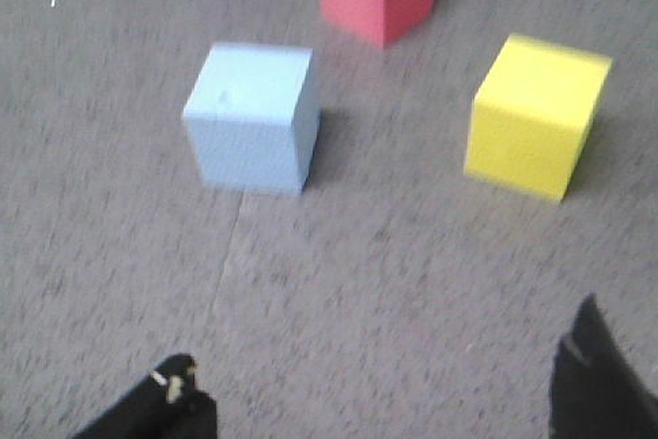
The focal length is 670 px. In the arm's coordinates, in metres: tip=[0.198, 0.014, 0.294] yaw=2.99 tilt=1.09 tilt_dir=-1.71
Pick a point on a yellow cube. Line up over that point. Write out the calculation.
Yellow cube: at (539, 113)
Spot straight below the gripper: below the picture
Offset right in the picture ≈ 0.084 m
Offset up in the picture ≈ 0.218 m
Picture right, in the arm's axes = (cos(yaw), sin(yaw)) = (cos(2.99), sin(2.99)) = (-0.989, 0.151)
Picture up, in the arm's axes = (-sin(yaw), cos(yaw)) = (-0.151, -0.989)
Move = offset right × picture right + offset up × picture up = 0.084 × (-0.989, 0.151) + 0.218 × (-0.151, -0.989) = (-0.116, -0.203) m
Goal = tip + move = (0.198, 0.014) + (-0.116, -0.203) = (0.082, -0.189) m
Length of the move = √((-0.116)² + (-0.203)²) = 0.234 m
Lined up before the move (within 0.02 m)? 0.234 ≥ 0.02, so no
